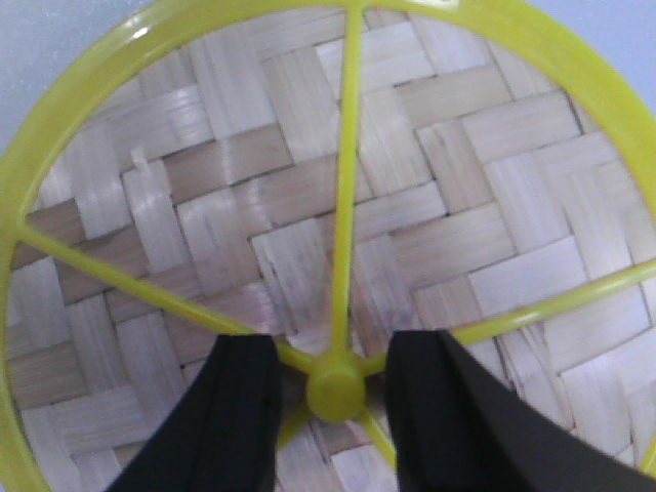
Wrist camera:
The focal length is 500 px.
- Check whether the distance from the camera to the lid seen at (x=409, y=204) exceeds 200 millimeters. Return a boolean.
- false
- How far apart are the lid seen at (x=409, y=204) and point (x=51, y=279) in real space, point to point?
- Around 10.0 centimeters, point to point.
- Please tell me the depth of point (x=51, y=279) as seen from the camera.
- That's 14.0 centimeters.
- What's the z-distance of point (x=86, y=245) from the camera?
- The depth is 13.7 centimeters.
